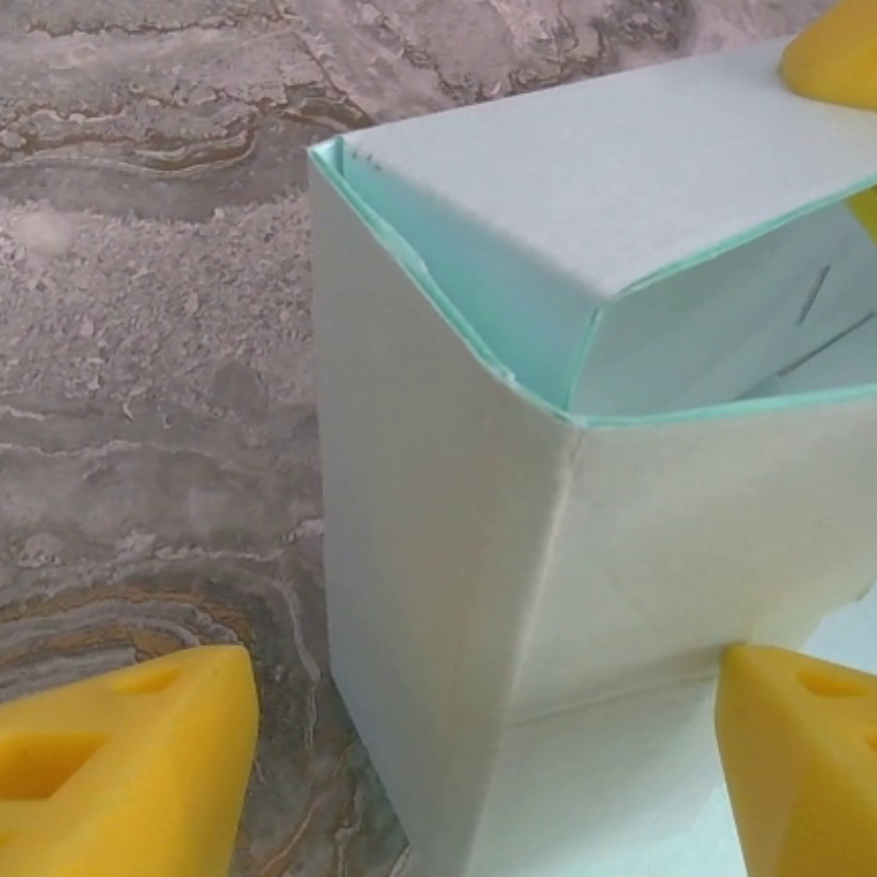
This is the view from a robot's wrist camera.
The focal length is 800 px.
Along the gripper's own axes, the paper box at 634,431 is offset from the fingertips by 1.1 centimetres right, 4.2 centimetres up and 1.4 centimetres back.
